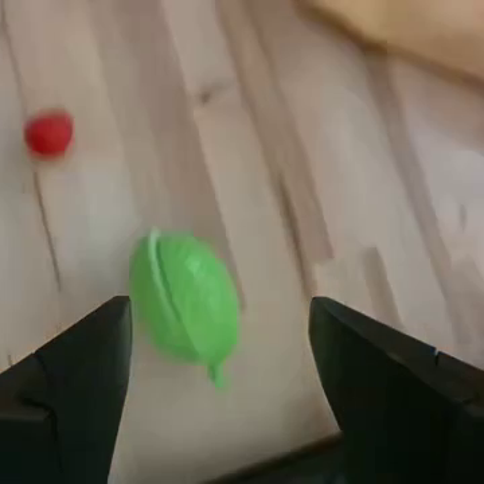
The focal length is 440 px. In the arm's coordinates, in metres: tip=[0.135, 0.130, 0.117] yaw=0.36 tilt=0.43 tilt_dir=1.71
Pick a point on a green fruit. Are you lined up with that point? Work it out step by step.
Green fruit: at (183, 299)
Spot straight below the gripper: (192, 294)
Gap right in the picture: about -0.004 m
Gap up in the picture: about -0.002 m
Picture right, in the arm's axes = (cos(yaw), sin(yaw)) = (cos(0.36), sin(0.36)) = (0.936, 0.352)
Picture up, in the arm's axes = (-sin(yaw), cos(yaw)) = (-0.352, 0.936)
Move = gap right * picture right + gap up * picture up = -0.004 * (0.936, 0.352) + (-0.002) * (-0.352, 0.936) = (-0.003, -0.003) m
Goal = tip + move = (0.135, 0.130) + (-0.003, -0.003) = (0.132, 0.127) m
Length of the move = sqrt((-0.003)^2 + (-0.003)^2) = 0.004 m
Lined up (within 0.02 m)? 0.004 < 0.02, so yes
